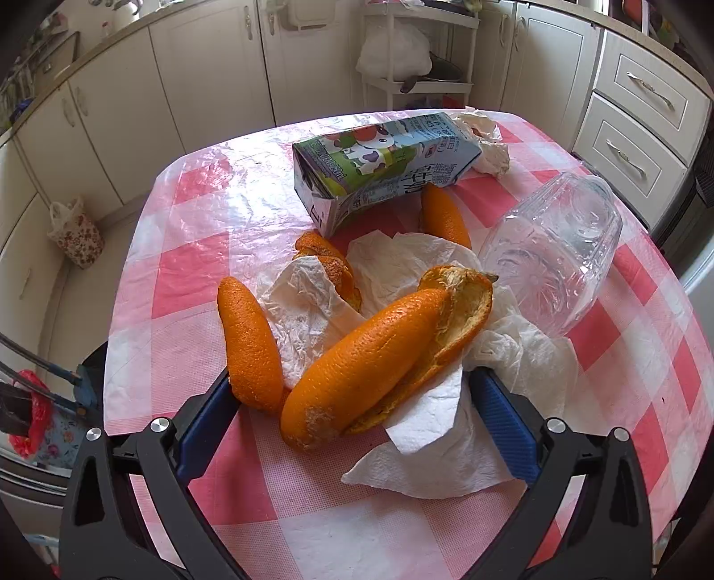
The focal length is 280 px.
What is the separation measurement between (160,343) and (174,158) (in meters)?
1.051

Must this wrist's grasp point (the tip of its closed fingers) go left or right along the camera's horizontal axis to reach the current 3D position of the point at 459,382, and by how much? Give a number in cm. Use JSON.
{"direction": "right", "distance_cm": 3.6}

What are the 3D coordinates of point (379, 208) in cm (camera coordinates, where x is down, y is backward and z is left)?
(-5.5, -17.8, -1.6)

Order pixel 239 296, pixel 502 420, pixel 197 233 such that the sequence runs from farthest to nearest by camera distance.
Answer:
pixel 197 233, pixel 239 296, pixel 502 420

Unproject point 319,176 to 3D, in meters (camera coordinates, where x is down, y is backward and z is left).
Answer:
(-0.054, -0.122, 0.017)

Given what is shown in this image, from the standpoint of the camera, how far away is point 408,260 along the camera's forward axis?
132 mm

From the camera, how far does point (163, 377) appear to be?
0.364ft

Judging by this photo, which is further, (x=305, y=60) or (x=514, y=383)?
(x=305, y=60)

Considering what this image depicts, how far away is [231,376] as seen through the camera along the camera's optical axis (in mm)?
95

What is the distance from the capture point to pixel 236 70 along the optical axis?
644mm

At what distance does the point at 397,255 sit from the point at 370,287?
0.071 ft

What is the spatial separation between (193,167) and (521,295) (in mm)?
294

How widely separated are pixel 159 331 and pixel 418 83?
909 mm

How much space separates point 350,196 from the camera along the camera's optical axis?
0.127 meters

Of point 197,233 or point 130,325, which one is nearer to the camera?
point 130,325

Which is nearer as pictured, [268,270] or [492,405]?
[492,405]

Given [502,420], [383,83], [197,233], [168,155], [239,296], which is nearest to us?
[502,420]

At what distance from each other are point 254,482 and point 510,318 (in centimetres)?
12.7

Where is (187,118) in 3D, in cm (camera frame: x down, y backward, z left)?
(-61.7, -70.8, 60.5)

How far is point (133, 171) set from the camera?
0.744 m

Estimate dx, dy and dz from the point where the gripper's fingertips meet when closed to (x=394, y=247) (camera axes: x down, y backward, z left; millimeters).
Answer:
(-56, -7, -20)

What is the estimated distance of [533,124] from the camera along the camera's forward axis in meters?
0.625

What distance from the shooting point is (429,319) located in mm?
96

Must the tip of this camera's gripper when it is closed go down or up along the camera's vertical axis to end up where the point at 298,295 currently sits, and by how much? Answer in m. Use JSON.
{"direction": "up", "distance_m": 0.033}

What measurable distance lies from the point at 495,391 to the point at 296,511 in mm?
90

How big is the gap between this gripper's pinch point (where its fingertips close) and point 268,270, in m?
0.069

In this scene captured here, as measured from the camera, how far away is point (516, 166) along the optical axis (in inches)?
8.67
